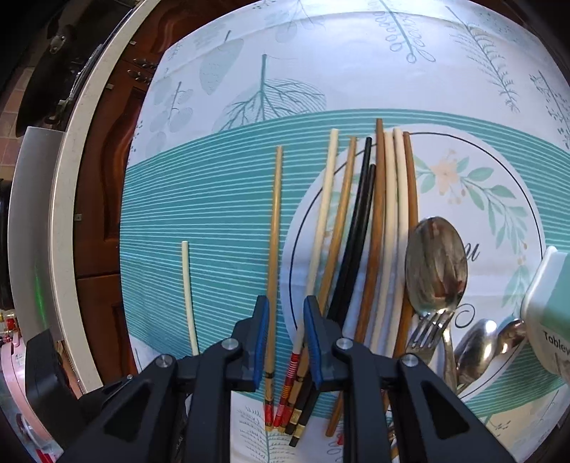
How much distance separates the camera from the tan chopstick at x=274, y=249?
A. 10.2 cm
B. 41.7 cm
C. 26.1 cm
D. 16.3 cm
D
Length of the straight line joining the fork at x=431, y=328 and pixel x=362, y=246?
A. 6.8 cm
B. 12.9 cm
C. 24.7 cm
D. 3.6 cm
A
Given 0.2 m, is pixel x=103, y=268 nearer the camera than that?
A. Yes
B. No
B
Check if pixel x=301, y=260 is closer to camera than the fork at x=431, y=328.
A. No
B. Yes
A
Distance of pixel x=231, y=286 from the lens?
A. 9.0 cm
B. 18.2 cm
B
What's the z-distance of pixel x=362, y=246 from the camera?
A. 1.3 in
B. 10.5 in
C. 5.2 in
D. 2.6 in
C
